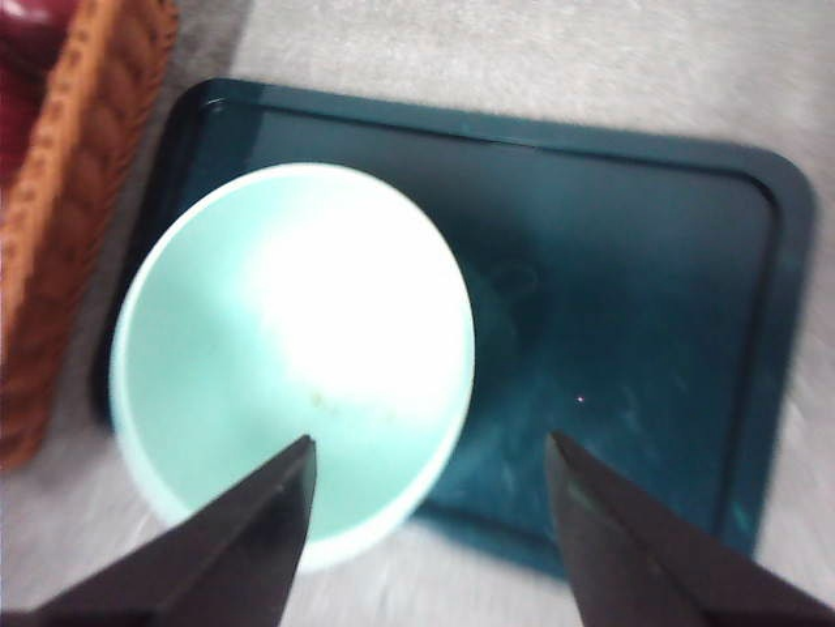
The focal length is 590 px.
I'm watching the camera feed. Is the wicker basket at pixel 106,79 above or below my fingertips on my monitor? The wicker basket at pixel 106,79 appears above the fingertips in the camera image.
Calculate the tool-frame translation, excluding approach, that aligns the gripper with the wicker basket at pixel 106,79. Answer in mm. Aligning the claw with the wicker basket at pixel 106,79 in gripper coordinates takes 127 millimetres to the left and 73 millimetres up.
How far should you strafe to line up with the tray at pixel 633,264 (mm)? 74 millimetres to the right to line up with the tray at pixel 633,264.
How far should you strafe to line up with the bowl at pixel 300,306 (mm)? 52 millimetres to the left to line up with the bowl at pixel 300,306.
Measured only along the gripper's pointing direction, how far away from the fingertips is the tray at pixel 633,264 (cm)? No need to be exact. About 10 centimetres along the axis.
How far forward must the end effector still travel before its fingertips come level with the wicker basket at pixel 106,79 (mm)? I'd say 146 millimetres.
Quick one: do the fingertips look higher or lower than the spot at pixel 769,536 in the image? The fingertips are higher in the image.
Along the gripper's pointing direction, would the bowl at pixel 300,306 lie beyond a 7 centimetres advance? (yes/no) Yes.
